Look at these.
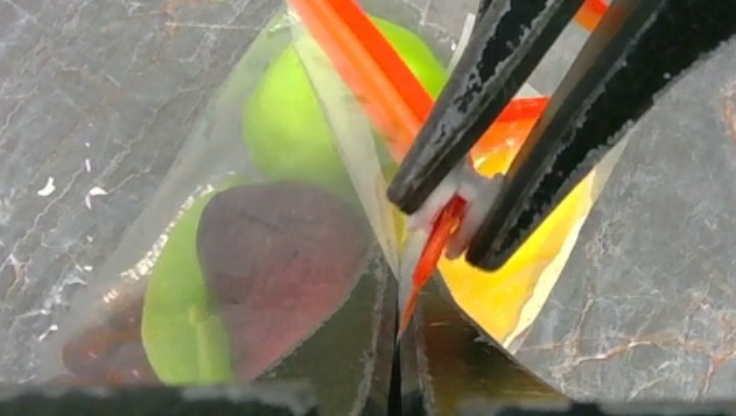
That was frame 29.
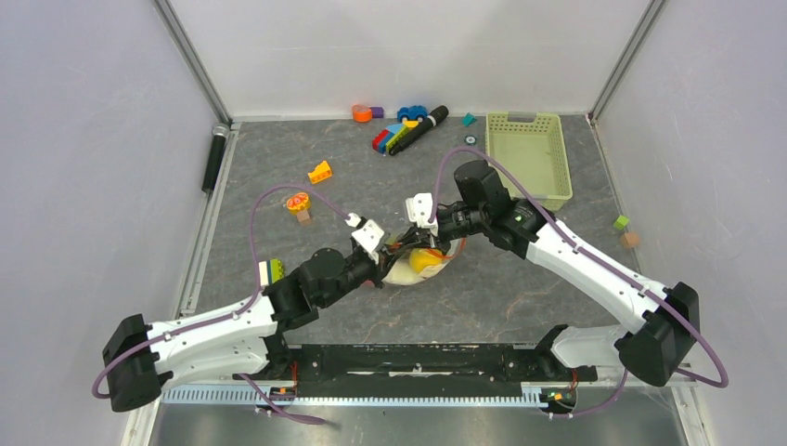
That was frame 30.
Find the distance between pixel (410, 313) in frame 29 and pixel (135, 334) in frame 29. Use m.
0.265
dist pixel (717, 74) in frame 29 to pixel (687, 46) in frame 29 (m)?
0.402
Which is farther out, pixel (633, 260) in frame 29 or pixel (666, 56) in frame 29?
pixel (633, 260) in frame 29
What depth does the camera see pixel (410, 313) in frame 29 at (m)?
0.106
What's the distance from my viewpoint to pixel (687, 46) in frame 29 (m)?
0.074
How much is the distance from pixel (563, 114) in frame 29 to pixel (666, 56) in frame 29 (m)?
0.014
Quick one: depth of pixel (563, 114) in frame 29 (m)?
0.086
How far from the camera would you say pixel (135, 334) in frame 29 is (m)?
0.341
